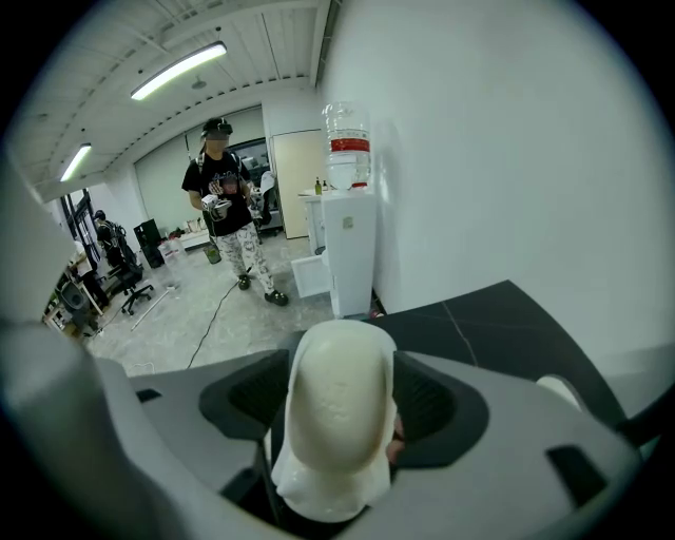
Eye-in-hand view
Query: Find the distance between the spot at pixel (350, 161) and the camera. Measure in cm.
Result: 66 cm.
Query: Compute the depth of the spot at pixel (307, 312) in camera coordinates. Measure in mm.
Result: 1242 mm.
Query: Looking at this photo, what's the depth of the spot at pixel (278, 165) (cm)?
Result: 214 cm.
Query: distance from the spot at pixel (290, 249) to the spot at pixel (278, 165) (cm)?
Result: 138 cm.
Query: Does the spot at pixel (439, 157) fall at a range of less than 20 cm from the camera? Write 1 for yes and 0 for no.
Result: 0
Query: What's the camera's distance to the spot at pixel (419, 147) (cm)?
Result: 45 cm.
